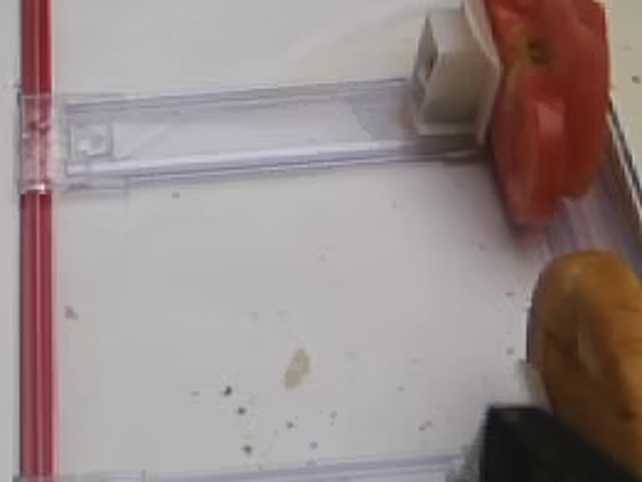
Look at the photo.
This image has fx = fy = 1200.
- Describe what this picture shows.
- A white, crumb-specked surface is seen from above, with clear plastic strips, a red rod along the left, and a red tomato-like item and a brown bread-like item on the right.
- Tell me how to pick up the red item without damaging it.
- Grip it gently from its sides with light, even pressure, since it may be soft and squash easily.
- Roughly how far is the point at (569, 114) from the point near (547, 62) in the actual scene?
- About 1.8 cm
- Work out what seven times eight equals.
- Seven times eight equals fifty-six.
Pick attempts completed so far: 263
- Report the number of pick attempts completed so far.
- 263 pick attempts
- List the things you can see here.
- There is a red rod, clear plastic strips, a small whitish block, a red tomato-like item, a brown rounded item, a dark object at the bottom edge and some scattered specks.
